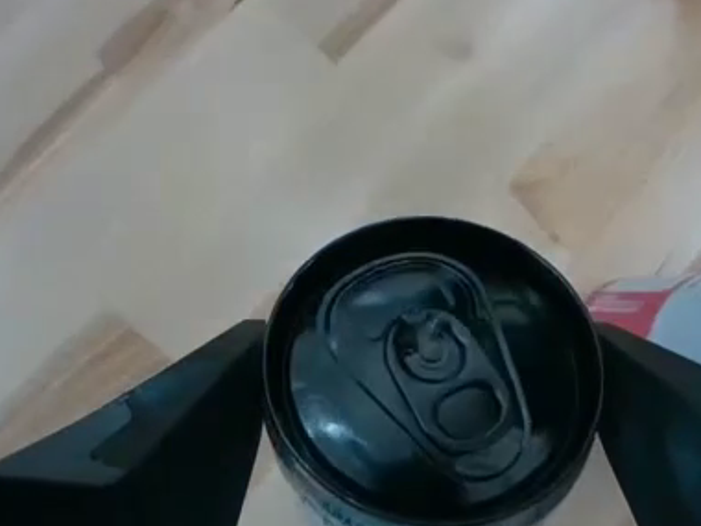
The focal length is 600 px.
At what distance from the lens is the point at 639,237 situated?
0.873 ft

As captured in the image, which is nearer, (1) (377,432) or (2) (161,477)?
(2) (161,477)

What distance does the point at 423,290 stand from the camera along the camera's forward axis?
10.5 centimetres

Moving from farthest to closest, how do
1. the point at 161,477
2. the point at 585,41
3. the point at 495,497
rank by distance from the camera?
the point at 585,41 > the point at 495,497 > the point at 161,477

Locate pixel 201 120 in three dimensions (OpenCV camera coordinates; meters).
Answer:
(-0.057, -0.055, 0.231)

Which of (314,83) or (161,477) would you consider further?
(314,83)

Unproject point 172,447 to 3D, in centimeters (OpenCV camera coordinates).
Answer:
(-2.0, 2.0, 6.7)

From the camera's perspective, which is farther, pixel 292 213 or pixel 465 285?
pixel 292 213

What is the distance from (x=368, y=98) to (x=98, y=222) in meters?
0.115

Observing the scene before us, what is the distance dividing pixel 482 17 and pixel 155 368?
0.651 ft

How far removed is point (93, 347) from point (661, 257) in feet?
0.795

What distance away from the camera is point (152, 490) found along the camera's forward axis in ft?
0.207

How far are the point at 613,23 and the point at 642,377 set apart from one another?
0.789ft

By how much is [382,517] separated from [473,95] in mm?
204

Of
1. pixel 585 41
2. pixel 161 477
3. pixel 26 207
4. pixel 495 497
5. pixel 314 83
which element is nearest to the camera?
pixel 161 477

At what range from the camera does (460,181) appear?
0.822ft

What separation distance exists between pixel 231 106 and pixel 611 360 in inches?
7.17

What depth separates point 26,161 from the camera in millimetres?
218

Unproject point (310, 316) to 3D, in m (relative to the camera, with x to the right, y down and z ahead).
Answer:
(-0.007, 0.009, 0.104)

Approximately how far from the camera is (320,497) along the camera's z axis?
0.094m

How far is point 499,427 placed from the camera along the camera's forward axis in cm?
9.6

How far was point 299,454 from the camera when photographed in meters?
0.095

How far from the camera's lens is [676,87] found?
27.5 cm
